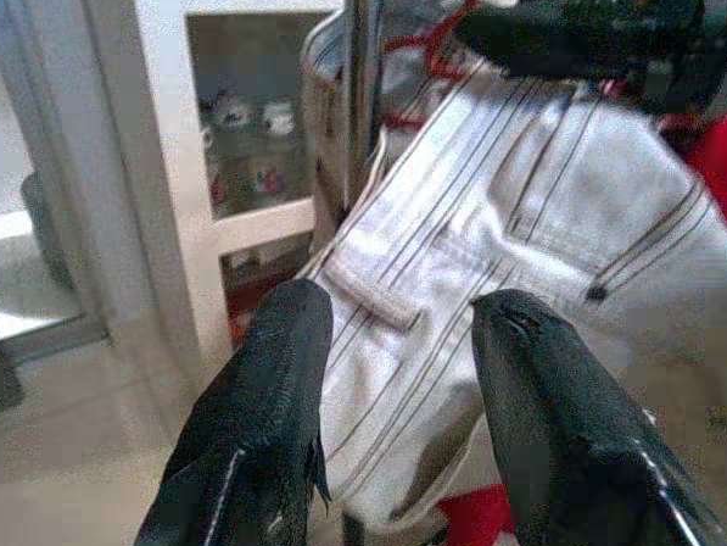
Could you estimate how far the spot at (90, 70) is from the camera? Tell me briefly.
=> Measured from the camera, the spot at (90, 70) is 89.3 cm away.
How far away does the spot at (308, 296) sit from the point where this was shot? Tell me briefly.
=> Looking through the camera, the spot at (308, 296) is about 8.9 cm away.
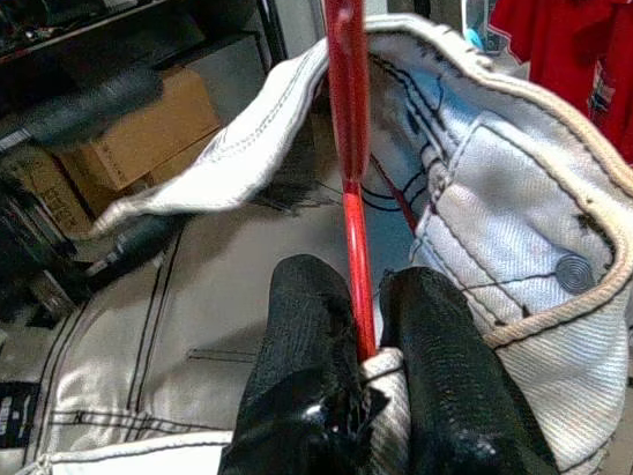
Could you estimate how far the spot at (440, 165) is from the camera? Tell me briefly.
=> Measured from the camera, the spot at (440, 165) is 11.0 cm away.
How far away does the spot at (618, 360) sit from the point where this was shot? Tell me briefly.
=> Looking through the camera, the spot at (618, 360) is about 7.9 cm away.
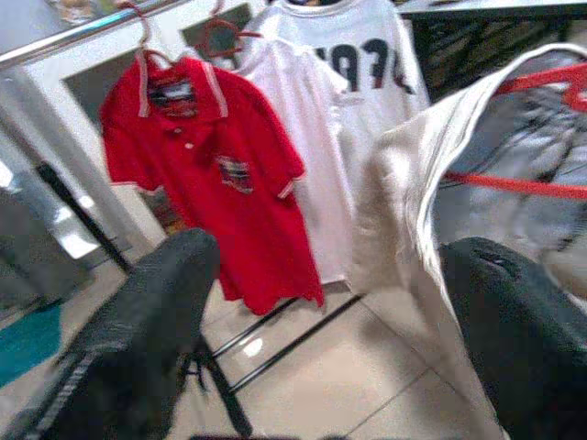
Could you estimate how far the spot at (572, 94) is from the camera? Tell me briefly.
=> Measured from the camera, the spot at (572, 94) is 22.3 cm away.
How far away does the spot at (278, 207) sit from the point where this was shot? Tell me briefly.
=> Looking through the camera, the spot at (278, 207) is about 80.3 cm away.
